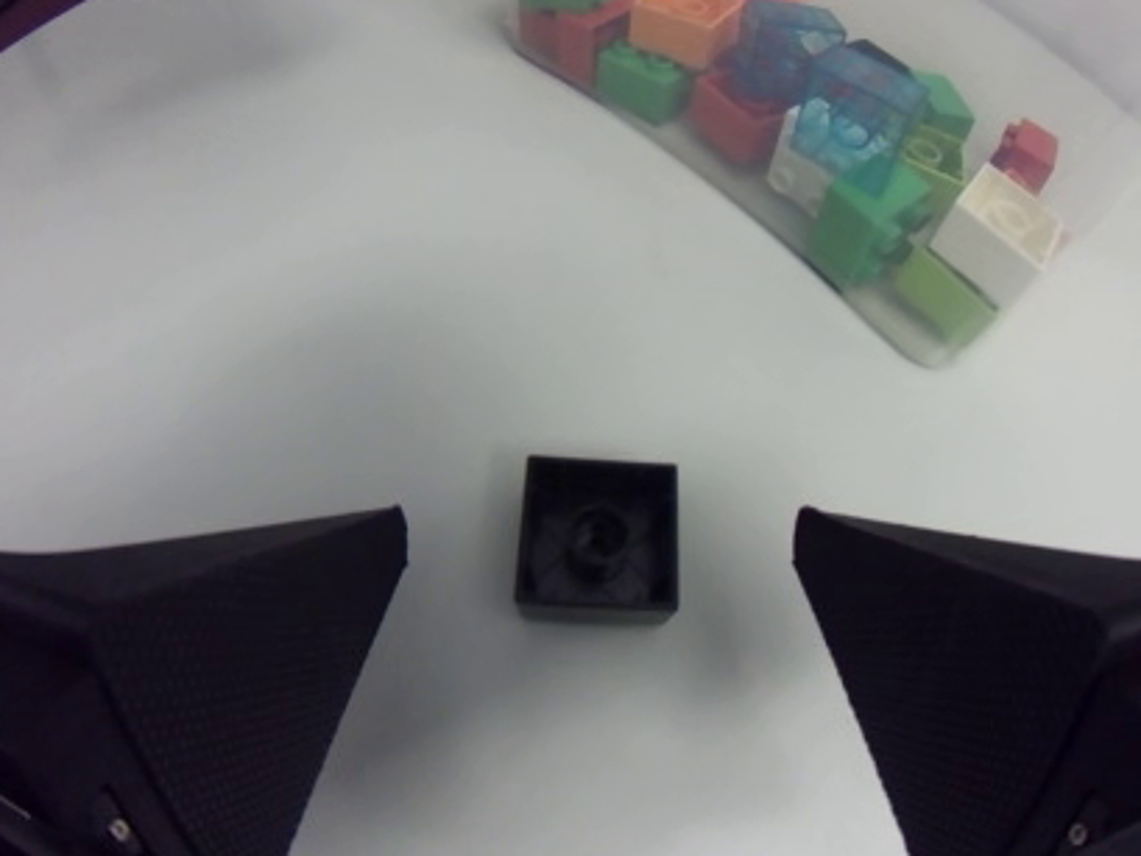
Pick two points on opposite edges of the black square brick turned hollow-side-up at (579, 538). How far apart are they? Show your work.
Actual span ~ 3.2 cm
Edge pixels: (519, 535), (675, 544)
Apparent span = sqrt((675 - 519)**2 + (544 - 535)**2) = 156 px
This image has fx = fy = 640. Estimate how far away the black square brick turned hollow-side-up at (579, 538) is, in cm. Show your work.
Distance = focal length * actual span / apparent span = 640 * 3.2 / 156 = 13.1 cm
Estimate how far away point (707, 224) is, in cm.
20.4
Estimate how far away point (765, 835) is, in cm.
10.7
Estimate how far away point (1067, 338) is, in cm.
19.1
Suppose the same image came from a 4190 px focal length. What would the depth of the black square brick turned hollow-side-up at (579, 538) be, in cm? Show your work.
Distance = focal length * actual span / apparent span = 4190 * 3.2 / 156 = 85.9 cm
